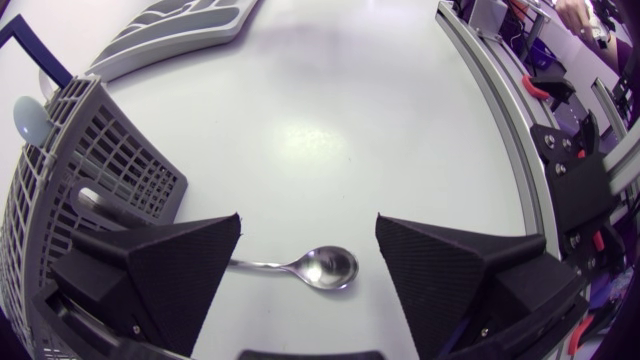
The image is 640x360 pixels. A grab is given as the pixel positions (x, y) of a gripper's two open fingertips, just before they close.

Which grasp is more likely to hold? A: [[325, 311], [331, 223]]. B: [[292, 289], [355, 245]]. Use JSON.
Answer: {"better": "A", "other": "slips"}

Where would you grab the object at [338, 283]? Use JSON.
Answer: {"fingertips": [[320, 231], [328, 305]]}

